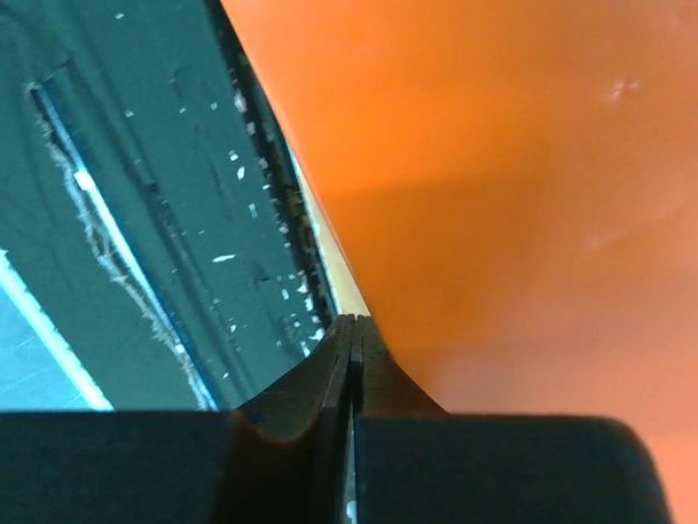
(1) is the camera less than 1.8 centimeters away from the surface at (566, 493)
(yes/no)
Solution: no
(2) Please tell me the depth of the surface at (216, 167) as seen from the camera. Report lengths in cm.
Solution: around 17 centimeters
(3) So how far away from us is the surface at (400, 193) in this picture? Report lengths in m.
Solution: around 0.14 meters
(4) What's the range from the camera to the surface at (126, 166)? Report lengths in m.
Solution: around 0.17 meters
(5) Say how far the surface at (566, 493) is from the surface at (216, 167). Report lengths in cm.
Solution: around 16 centimeters
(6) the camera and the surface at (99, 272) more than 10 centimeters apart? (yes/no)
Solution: yes
